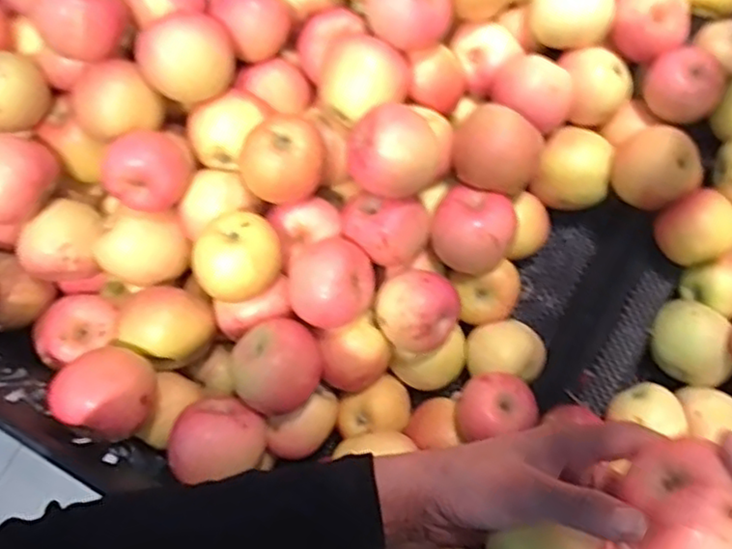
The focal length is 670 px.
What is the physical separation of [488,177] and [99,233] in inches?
12.00

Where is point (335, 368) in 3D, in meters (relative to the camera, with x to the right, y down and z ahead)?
(-0.021, 0.069, 0.504)

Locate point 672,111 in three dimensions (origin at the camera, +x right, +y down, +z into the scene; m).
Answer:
(0.249, -0.132, 0.519)

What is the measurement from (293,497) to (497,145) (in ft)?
0.938

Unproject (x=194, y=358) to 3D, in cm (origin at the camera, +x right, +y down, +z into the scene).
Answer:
(-13.1, 6.4, 53.3)

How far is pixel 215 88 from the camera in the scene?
1.683ft

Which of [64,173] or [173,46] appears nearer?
[173,46]

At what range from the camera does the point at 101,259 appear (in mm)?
543

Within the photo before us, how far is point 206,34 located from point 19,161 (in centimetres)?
17.1

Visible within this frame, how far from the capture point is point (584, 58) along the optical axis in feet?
1.743

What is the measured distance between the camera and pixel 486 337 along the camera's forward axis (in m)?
0.541

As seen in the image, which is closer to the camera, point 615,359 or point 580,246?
point 615,359

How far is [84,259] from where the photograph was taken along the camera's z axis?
54.6 centimetres

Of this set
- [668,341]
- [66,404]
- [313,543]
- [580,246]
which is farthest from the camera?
[580,246]

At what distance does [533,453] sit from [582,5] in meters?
0.370

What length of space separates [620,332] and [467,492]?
0.874 feet

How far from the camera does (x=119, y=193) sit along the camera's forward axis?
1.631 feet

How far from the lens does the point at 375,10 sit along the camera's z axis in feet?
1.684

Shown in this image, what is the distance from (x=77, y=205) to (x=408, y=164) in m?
0.274

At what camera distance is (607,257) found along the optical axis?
55.5cm

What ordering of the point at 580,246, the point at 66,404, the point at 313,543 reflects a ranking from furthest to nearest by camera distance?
the point at 580,246
the point at 66,404
the point at 313,543

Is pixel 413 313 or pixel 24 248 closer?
pixel 413 313

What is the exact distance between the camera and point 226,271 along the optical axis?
0.474 metres
